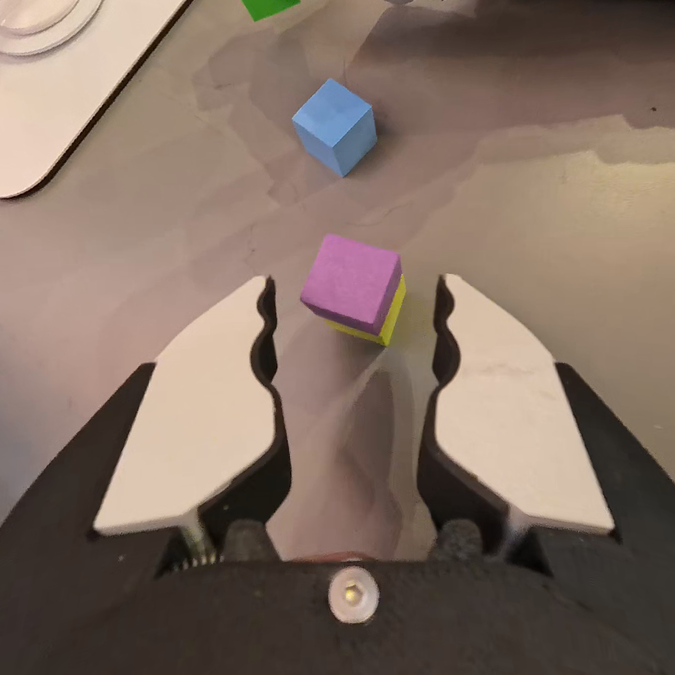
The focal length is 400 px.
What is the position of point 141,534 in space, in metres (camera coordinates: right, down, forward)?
(-0.028, 0.028, 0.063)

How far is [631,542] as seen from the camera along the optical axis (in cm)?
5.8

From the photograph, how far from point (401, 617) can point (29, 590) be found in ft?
0.158

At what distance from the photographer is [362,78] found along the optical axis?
19.6cm

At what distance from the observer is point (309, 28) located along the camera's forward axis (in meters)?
0.207

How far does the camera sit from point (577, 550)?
0.057 metres

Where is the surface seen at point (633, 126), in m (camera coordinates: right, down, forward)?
(0.132, -0.094, 0.166)

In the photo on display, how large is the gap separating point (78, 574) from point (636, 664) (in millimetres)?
68

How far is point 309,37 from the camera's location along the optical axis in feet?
0.674

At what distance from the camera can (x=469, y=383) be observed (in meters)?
0.084

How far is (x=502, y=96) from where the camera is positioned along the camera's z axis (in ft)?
0.589

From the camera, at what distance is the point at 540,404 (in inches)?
3.09

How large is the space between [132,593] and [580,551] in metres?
0.059

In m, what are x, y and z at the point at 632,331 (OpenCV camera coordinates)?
(0.118, -0.003, 0.155)

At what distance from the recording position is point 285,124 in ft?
0.658
